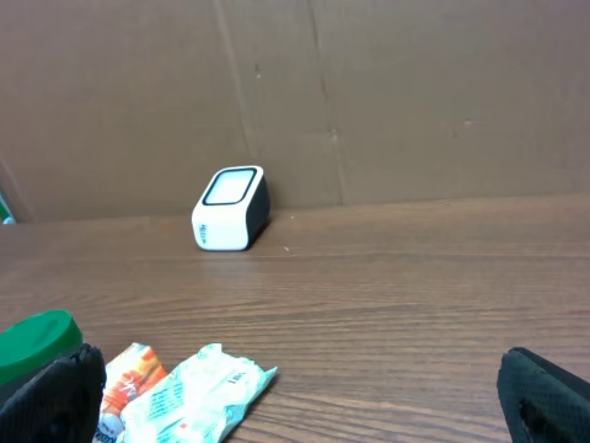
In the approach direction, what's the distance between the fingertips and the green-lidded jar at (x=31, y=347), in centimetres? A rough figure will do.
16 cm

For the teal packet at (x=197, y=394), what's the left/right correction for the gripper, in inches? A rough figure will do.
Left 4 in

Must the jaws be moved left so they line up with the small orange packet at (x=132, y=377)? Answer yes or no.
Yes

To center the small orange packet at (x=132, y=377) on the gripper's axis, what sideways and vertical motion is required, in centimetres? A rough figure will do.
Left 14 cm; down 17 cm

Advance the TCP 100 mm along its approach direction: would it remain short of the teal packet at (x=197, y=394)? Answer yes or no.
Yes

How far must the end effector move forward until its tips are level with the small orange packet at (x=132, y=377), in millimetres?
158 mm

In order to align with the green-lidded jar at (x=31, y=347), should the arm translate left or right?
Left

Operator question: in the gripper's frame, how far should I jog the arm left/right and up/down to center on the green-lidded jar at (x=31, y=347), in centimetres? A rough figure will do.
Left 22 cm; down 15 cm

